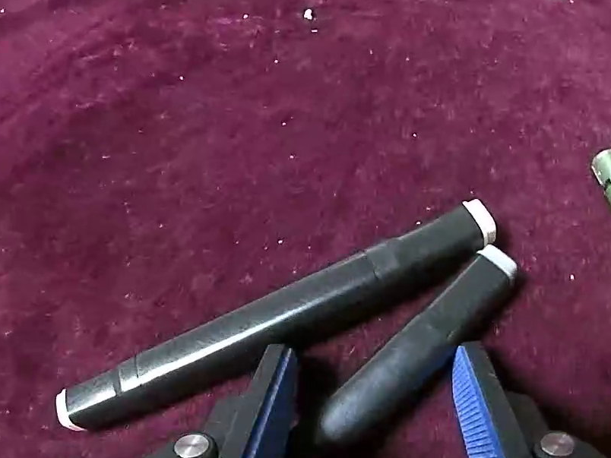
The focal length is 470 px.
In this photo, which way should my eyes move to go from the shorter-looking marker @ [421, 345] to the longer marker @ [277, 319], right or left? Answer: left
If you sort the shorter-looking marker @ [421, 345] and the longer marker @ [277, 319] by negative x ascending, which is at index 0, the longer marker @ [277, 319] or the shorter-looking marker @ [421, 345]? Answer: the shorter-looking marker
